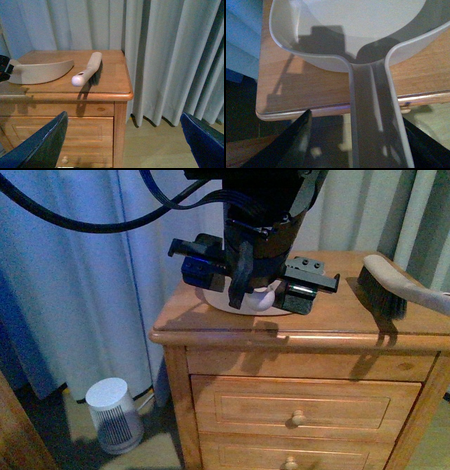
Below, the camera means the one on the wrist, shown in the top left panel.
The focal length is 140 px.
### Would the gripper have to move left or right to meet the brush seen at 87,68? Answer in a sentence.
For alignment with the brush seen at 87,68, the direction of travel is left.

### Work out how far the brush seen at 87,68 is from the camera's viewpoint. Answer in a sentence.
The distance from the camera to the brush seen at 87,68 is 14.1 in.

